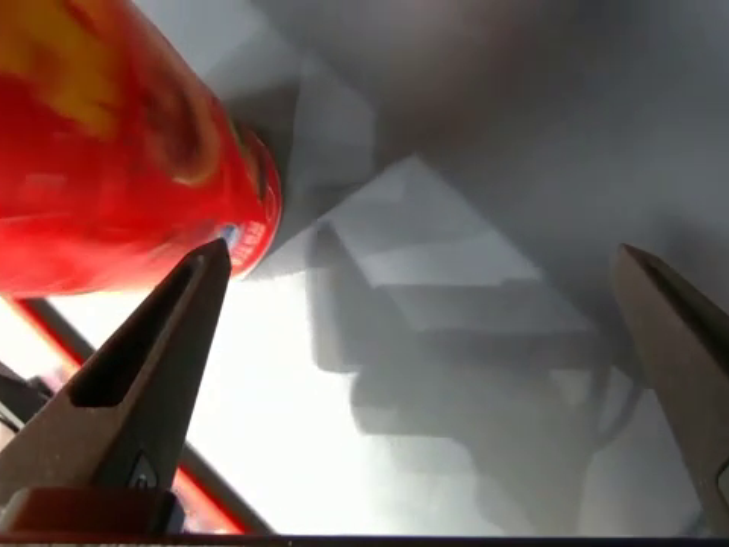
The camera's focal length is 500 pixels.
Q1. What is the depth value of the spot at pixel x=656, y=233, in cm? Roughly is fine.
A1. ~19 cm

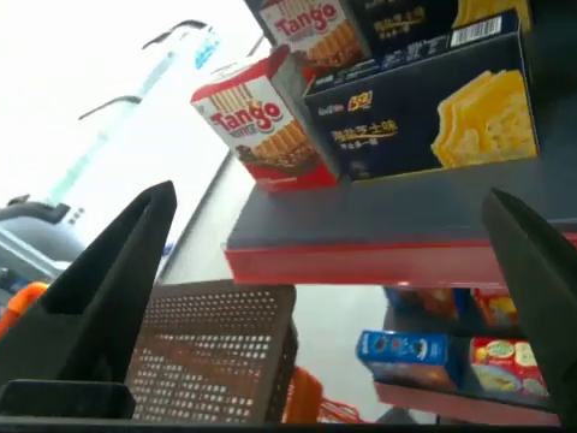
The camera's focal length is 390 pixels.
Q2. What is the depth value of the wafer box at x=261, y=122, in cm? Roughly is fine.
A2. ~37 cm

